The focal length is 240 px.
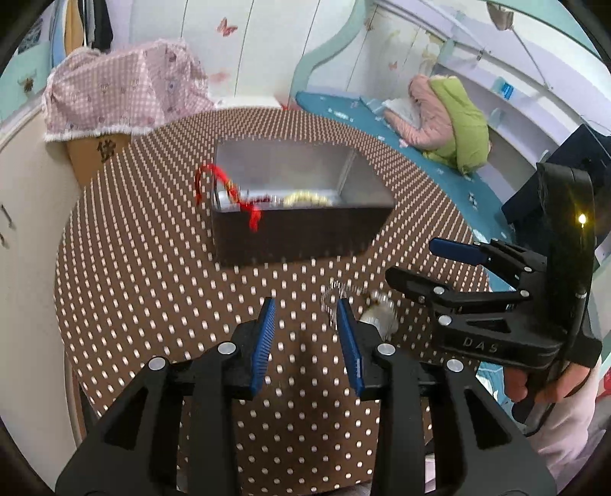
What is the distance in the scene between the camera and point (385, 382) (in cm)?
6.2

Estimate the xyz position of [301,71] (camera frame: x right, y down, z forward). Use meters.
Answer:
(-0.026, -1.157, 1.245)

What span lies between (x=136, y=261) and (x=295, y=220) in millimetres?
146

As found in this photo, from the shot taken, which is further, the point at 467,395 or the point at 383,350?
the point at 383,350

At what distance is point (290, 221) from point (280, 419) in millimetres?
138

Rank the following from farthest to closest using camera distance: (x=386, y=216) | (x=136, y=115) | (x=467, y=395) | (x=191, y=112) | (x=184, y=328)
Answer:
(x=191, y=112) → (x=136, y=115) → (x=386, y=216) → (x=184, y=328) → (x=467, y=395)

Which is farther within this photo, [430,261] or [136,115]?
[136,115]

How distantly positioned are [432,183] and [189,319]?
0.419 m

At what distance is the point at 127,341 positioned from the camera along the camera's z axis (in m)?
0.126

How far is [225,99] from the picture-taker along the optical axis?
121.5 centimetres

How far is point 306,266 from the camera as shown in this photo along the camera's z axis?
20.7 cm

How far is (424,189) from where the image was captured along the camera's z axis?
34.9cm

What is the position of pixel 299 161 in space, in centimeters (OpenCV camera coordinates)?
(-0.6, -8.6, 23.0)

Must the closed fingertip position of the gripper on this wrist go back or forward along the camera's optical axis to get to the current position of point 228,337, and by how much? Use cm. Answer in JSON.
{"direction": "forward", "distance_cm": 2.2}

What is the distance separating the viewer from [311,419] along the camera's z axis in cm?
12.8

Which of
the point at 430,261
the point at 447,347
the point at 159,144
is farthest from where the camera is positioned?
the point at 159,144

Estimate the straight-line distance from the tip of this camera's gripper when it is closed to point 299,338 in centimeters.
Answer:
4.9

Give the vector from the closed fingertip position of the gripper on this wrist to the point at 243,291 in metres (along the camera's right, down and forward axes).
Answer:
(-0.049, 0.001, 0.048)

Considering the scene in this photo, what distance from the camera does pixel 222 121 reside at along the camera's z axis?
0.350 m

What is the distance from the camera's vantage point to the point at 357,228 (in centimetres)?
19.0

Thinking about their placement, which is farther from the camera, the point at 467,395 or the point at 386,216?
the point at 386,216

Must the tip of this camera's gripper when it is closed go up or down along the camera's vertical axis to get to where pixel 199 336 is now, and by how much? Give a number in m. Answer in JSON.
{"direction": "down", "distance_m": 0.030}

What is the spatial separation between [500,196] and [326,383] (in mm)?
1740

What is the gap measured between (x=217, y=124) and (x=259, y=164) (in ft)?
0.660

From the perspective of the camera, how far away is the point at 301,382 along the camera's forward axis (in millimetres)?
144

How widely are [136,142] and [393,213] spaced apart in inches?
15.83

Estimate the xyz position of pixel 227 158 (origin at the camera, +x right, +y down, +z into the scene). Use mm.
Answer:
(-74, -83, 202)
